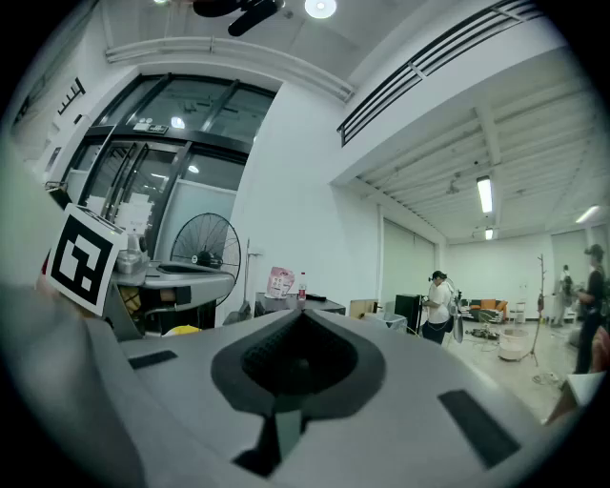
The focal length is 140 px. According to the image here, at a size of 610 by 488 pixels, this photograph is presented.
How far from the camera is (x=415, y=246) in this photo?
341.0 cm

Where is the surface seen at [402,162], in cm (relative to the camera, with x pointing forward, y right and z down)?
(166.8, 136.0, -112.4)

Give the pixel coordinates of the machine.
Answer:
(295, 306)

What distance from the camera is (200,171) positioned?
164.0cm

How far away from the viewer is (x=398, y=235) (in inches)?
121.32

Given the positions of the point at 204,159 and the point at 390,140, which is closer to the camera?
the point at 390,140

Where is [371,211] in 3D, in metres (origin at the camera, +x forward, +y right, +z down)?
(2.447, 1.163, -0.550)

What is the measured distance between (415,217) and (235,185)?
395.5cm

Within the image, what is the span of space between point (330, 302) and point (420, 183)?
246.4 centimetres

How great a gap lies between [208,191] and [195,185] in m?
0.19

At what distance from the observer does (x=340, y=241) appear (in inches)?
79.17

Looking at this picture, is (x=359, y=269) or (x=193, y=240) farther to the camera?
(x=359, y=269)

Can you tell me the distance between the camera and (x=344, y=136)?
2.20 metres

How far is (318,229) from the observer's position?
1.86 meters

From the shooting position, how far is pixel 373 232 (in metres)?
2.40

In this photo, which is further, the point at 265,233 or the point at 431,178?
the point at 431,178

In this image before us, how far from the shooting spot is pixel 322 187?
1.99 meters

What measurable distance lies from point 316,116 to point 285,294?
3.00 metres
